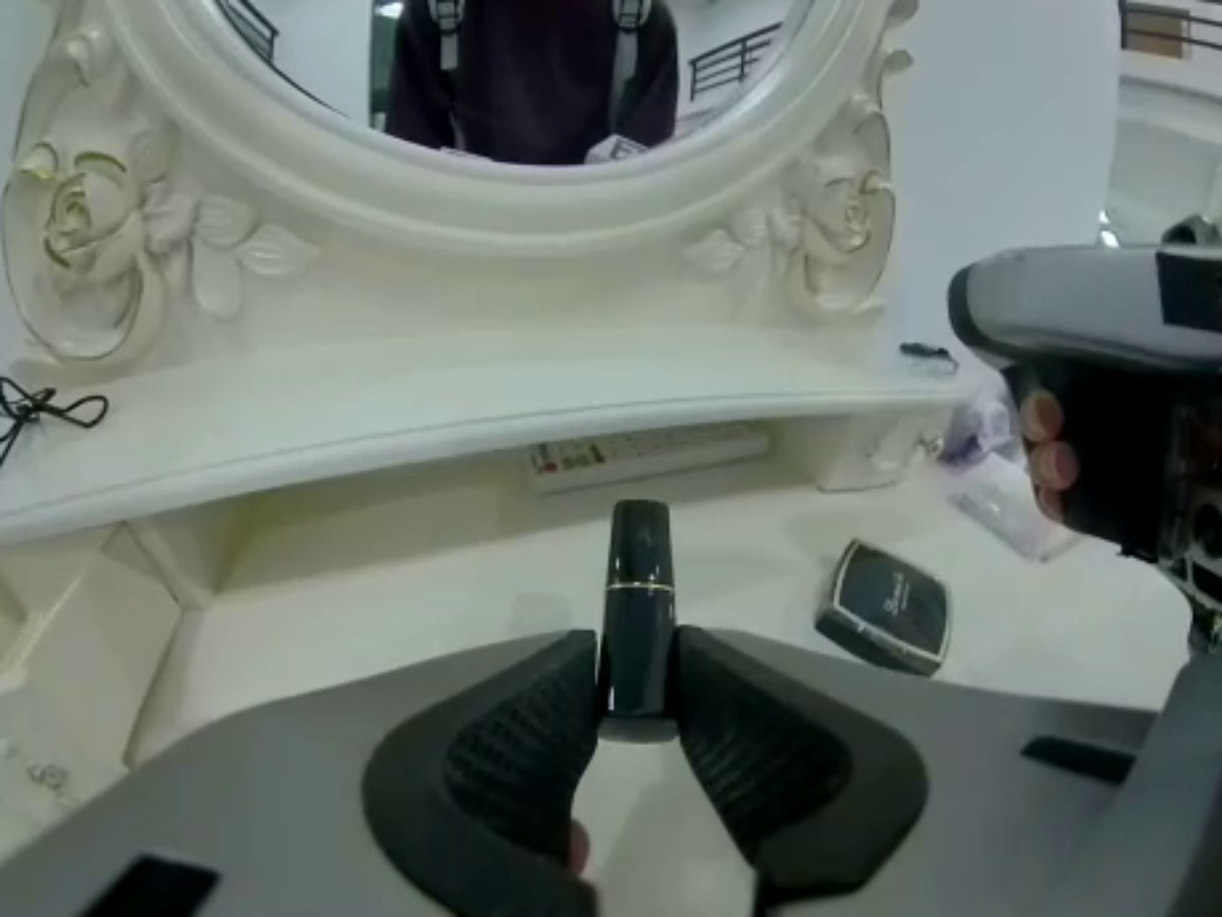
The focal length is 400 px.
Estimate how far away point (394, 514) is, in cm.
22.2
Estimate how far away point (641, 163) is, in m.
0.213
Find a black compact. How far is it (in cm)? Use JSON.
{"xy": [883, 604], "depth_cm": 17.3}
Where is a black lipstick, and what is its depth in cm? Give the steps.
Location: (638, 599)
Edges: (604, 619), (673, 619)
Apparent size = 673 - 604 = 69 px
Actual size ≈ 1.9 cm
Distance = focal length * actual size / apparent size = 400 * 1.9 / 69 = 11.0 cm
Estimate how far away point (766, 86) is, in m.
0.227
